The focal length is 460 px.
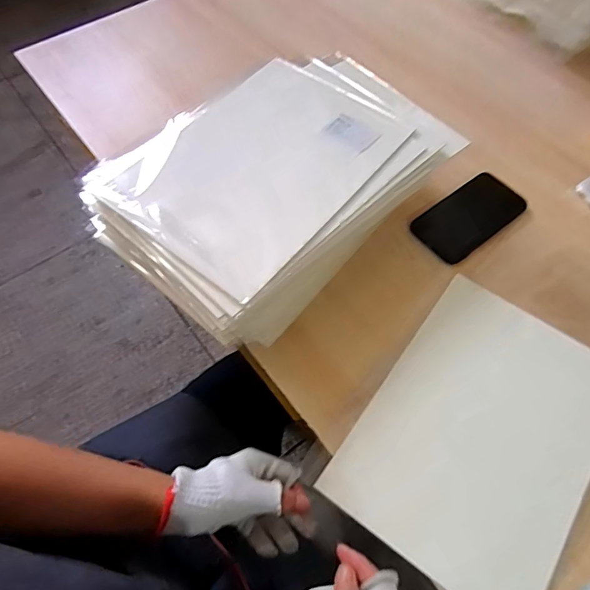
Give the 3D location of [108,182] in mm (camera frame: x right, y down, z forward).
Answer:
(-199, -120, 496)

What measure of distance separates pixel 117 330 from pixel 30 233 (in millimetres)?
496

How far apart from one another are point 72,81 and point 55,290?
2.743ft

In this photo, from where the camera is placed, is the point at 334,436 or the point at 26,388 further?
the point at 26,388

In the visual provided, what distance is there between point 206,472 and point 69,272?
1.234 metres

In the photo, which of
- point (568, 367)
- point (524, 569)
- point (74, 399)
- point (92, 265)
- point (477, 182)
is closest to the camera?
point (524, 569)

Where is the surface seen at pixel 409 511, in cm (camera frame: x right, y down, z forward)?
(10.8, 20.4, 43.9)

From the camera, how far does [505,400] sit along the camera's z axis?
49.2cm

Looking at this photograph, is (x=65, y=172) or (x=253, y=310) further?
(x=65, y=172)

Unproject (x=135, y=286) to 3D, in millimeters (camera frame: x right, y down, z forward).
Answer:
(-482, -26, 1409)

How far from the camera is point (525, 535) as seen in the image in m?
0.426

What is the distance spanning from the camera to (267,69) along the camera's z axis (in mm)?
552

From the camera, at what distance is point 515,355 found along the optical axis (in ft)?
1.668

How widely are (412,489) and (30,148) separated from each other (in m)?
1.737

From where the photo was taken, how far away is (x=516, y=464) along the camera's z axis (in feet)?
1.519

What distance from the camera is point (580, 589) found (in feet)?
1.305

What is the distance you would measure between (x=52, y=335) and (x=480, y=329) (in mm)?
1245

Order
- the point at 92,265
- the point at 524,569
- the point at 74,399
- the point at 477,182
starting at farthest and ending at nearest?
the point at 92,265
the point at 74,399
the point at 477,182
the point at 524,569

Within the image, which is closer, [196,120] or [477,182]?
[196,120]

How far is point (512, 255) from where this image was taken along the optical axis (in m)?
0.564

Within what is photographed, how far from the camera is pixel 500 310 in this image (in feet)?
1.721

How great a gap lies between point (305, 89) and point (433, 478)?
44.6 cm

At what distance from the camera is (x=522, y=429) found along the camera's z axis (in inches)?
18.82
